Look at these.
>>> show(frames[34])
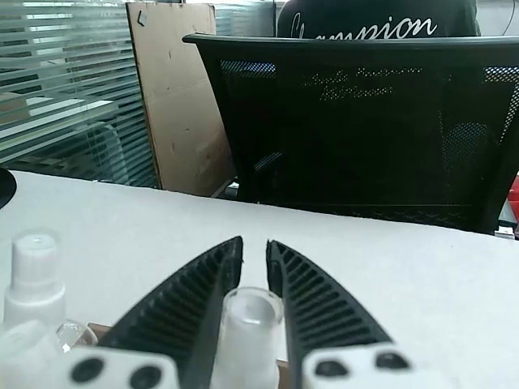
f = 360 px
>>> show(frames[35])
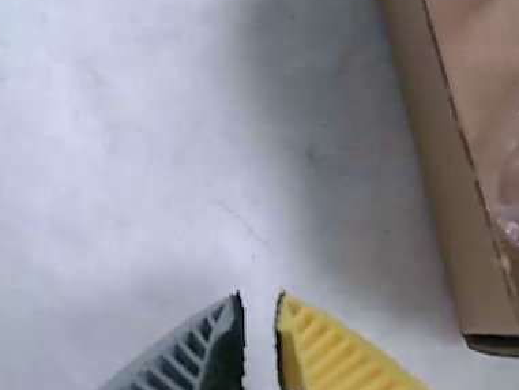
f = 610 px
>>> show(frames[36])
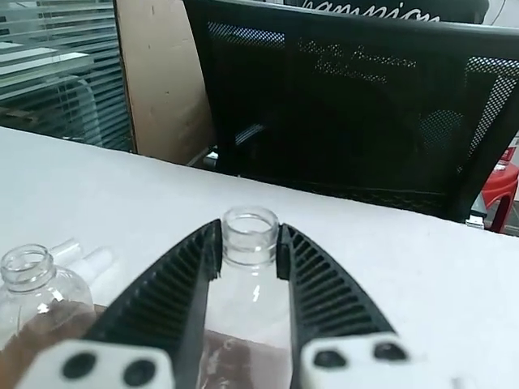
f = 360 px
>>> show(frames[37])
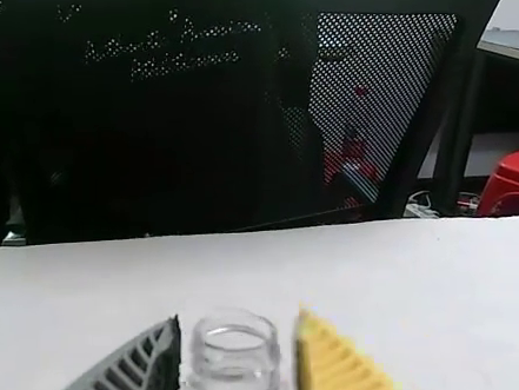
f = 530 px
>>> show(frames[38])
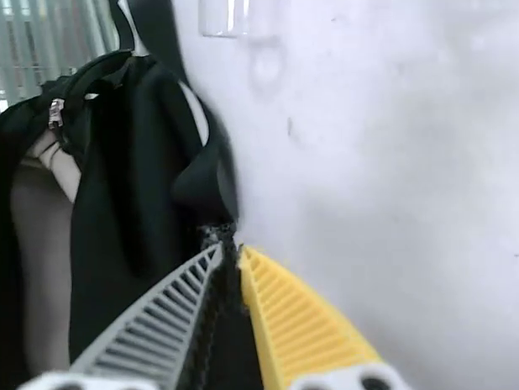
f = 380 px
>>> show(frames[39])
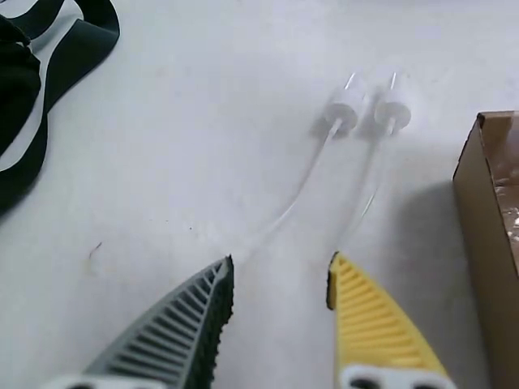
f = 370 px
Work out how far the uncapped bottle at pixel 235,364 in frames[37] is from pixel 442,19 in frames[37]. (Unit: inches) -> 13.9 inches
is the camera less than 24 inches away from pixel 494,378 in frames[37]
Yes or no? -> Yes
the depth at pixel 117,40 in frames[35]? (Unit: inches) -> 7.1 inches
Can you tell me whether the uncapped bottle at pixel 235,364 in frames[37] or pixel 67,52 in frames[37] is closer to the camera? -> The uncapped bottle at pixel 235,364 in frames[37]
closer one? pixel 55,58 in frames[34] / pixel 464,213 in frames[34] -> Pixel 464,213 in frames[34]
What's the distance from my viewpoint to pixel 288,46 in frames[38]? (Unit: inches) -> 8.6 inches
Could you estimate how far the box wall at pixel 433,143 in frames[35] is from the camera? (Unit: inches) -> 5.6 inches
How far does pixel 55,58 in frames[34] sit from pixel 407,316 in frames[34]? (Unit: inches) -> 35.0 inches
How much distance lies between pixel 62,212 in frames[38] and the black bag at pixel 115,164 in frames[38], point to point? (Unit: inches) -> 3.0 inches
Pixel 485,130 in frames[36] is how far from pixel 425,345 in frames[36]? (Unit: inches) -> 11.6 inches
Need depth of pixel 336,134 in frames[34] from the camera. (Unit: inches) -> 20.8 inches
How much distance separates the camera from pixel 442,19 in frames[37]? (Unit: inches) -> 18.9 inches
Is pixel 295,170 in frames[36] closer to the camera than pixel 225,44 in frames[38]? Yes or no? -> No
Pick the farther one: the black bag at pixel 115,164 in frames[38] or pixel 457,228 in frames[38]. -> The black bag at pixel 115,164 in frames[38]
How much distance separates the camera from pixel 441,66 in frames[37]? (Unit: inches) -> 20.4 inches
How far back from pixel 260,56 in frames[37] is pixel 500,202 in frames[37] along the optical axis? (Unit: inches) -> 49.7 inches
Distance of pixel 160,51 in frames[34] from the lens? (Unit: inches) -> 38.7 inches
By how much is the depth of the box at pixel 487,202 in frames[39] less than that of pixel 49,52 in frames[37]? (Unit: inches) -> 10.6 inches
